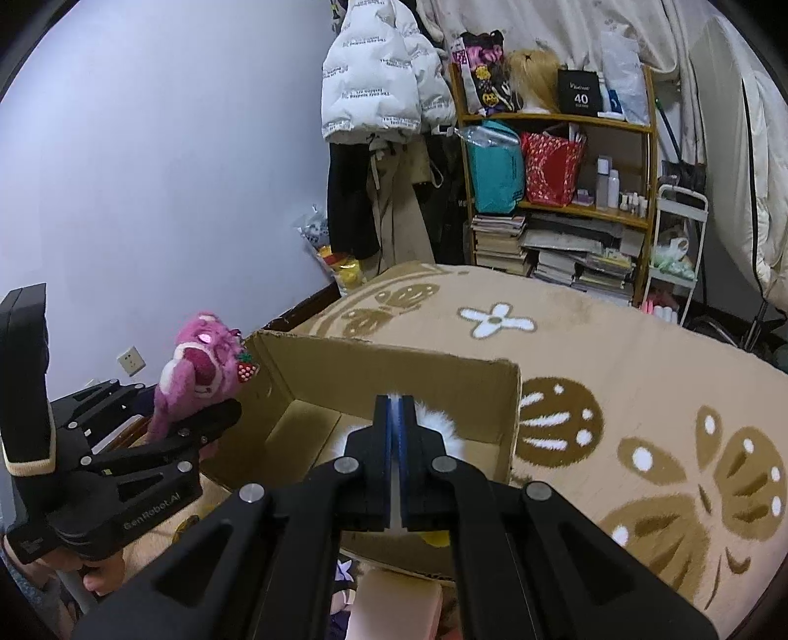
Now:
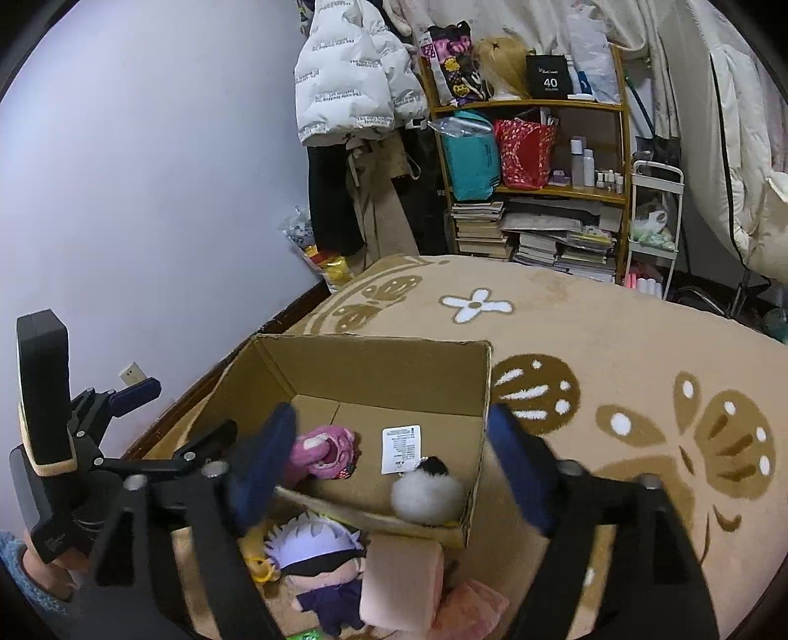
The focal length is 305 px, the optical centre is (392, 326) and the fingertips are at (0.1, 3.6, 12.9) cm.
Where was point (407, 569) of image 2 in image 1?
[402, 610]
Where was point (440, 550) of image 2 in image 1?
[439, 591]
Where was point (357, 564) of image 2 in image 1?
[345, 596]
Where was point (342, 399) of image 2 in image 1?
[343, 410]
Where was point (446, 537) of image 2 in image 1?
[448, 580]
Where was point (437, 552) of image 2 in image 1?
[437, 594]
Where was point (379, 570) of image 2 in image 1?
[370, 607]
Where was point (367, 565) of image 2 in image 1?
[356, 599]
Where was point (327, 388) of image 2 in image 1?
[329, 396]
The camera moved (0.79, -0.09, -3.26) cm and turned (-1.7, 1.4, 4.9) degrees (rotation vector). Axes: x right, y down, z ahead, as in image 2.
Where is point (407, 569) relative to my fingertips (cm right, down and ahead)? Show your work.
Match in image 1: (402, 610)
Lens distortion: too large to triangulate
Depth by eye: about 16.0 cm
Right of the camera: about 1.0 cm
Down from the camera: about 16.7 cm
From the fingertips = (right, down, depth) - fingertips = (1.0, 16.7, 16.0) - (0.1, 3.6, 12.9) = (0.9, 13.1, 3.1) cm
Between the fingers? no
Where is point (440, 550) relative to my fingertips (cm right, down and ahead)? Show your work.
Match in image 1: (439, 591)
Lens distortion: too large to triangulate
Depth by eye: about 17.1 cm
Right of the camera: about 3.3 cm
Down from the camera: about 15.8 cm
From the fingertips = (right, down, depth) - fingertips = (3.3, 15.8, 17.1) - (0.1, 3.6, 12.9) = (3.2, 12.2, 4.2) cm
Between the fingers? no
